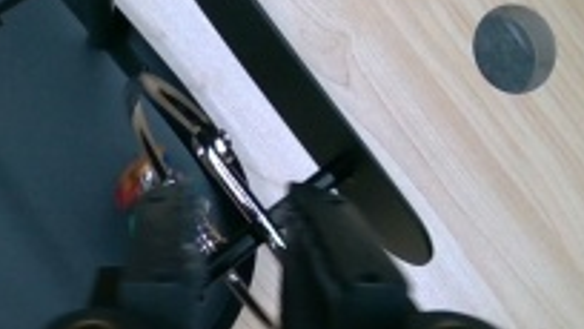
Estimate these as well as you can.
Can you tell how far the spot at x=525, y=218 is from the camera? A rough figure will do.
about 37 centimetres
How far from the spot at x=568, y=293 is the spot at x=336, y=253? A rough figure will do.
about 33 centimetres
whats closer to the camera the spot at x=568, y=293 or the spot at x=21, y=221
the spot at x=21, y=221
